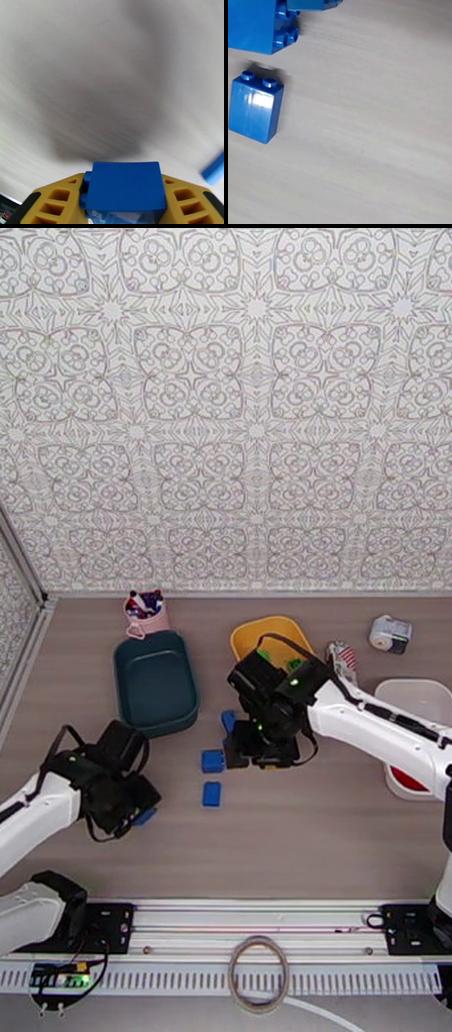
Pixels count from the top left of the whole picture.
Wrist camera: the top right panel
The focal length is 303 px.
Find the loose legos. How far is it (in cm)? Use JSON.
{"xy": [256, 108], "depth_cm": 19.1}
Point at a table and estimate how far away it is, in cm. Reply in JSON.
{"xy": [417, 131], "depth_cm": 17.5}
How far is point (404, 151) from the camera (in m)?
0.18
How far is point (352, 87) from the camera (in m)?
0.18
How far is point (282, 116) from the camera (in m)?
0.20
